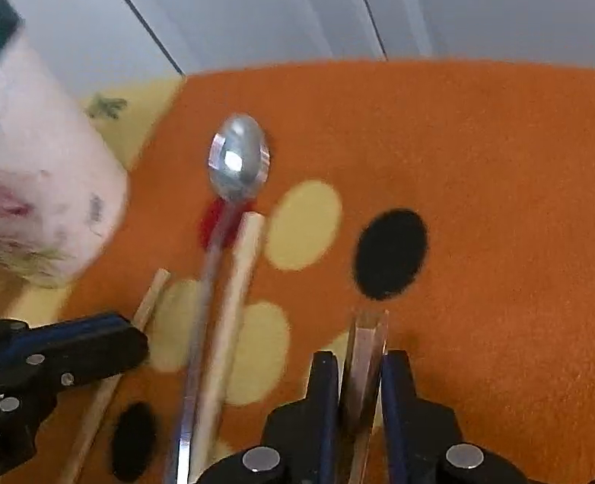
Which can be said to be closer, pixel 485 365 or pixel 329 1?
pixel 485 365

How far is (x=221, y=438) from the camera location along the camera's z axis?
158mm

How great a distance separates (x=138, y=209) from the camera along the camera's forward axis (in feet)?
0.805

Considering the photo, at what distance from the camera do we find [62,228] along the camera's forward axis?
0.217 m

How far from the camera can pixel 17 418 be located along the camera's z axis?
112mm

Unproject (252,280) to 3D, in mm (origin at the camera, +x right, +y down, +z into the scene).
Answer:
(-18, 15, 188)

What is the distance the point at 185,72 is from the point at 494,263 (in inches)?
35.30

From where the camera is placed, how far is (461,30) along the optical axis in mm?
561

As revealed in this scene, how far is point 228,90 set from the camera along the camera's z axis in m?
0.267

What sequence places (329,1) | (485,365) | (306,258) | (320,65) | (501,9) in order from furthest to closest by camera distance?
(329,1)
(501,9)
(320,65)
(306,258)
(485,365)

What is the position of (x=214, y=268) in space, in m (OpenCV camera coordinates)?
(-0.035, 0.011, 0.196)

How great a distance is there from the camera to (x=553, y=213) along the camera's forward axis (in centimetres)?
14.8

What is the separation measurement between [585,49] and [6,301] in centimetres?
66.3

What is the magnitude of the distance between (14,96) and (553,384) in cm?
23.4

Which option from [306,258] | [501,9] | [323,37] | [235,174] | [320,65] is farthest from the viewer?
[323,37]

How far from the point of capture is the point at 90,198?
0.227 meters

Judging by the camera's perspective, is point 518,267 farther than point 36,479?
No

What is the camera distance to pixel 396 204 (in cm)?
17.8

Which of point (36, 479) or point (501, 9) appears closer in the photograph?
point (36, 479)

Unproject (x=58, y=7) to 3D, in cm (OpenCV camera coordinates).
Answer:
(-41.1, -39.0, 64.6)

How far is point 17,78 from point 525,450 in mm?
240

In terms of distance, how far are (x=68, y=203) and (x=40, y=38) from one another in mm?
611

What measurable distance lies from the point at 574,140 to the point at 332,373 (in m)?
0.131
